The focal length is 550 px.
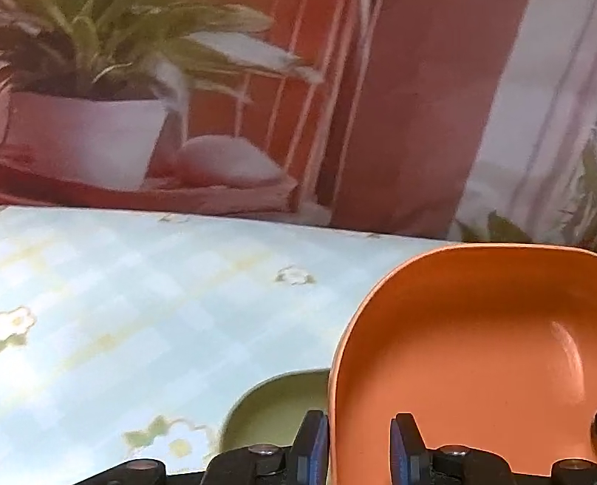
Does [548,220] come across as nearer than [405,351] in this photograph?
No

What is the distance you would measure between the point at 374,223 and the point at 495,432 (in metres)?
0.33

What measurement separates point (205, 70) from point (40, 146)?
16.4 cm

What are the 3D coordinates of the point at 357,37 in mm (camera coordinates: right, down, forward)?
(40, -152, 390)

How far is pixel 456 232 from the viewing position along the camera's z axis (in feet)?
1.66

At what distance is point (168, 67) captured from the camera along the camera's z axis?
40.4cm

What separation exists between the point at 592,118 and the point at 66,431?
17.79 inches

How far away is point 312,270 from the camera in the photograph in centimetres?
37.6

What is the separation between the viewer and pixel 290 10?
1.243 ft

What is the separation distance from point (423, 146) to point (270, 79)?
138 mm

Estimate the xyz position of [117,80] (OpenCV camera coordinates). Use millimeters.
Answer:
(-143, -128, 409)

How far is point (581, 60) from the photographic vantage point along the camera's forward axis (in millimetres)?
388

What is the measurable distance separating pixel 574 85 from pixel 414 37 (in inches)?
5.55

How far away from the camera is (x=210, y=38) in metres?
0.39

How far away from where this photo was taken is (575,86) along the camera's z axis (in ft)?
1.32

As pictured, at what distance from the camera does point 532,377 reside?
0.653ft

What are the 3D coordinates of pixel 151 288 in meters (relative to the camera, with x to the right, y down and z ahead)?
(-0.094, 0.028, 0.343)

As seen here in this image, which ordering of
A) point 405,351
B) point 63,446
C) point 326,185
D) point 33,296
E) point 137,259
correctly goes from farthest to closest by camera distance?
point 326,185 → point 137,259 → point 33,296 → point 63,446 → point 405,351

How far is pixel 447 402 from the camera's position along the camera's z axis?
18.8cm

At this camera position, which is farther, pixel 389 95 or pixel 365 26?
pixel 389 95

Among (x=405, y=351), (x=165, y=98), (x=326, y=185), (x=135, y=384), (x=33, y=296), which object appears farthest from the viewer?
(x=326, y=185)

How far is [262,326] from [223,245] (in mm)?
81

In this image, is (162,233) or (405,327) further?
(162,233)
